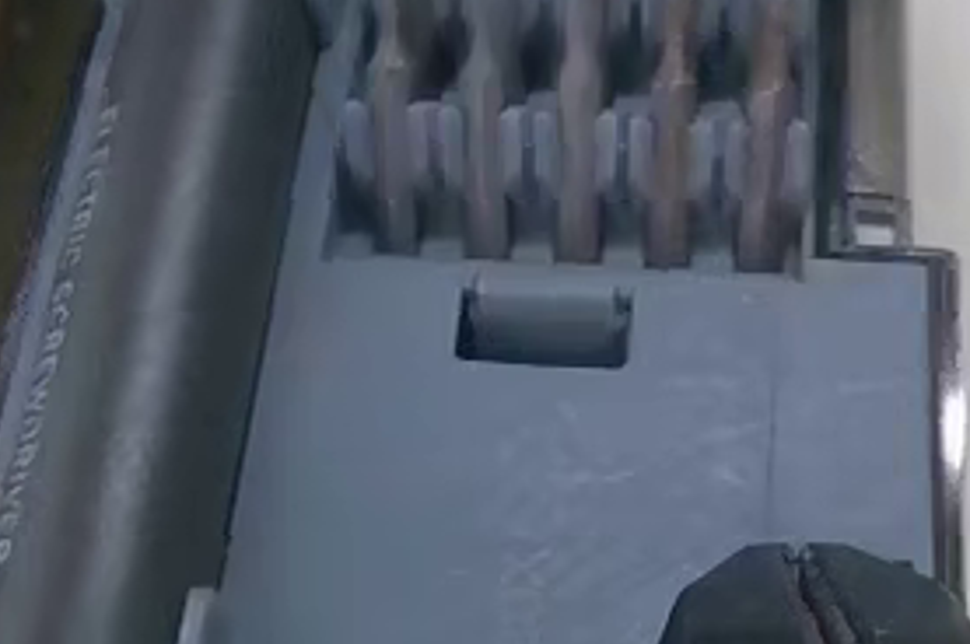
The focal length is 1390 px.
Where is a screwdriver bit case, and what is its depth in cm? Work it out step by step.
Position in the image: (593, 341)
Opposite edges: (15, 329), (955, 578)
Size in the image = √((955 - 15)² + (578 - 329)²) = 972 px
True size ≈ 7.4 cm
Distance from the camera = focal length × true size / size in the image = 1390 × 7.4 / 972 = 10.6 cm
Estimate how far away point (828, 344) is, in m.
0.114
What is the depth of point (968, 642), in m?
0.076
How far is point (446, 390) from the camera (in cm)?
11.0
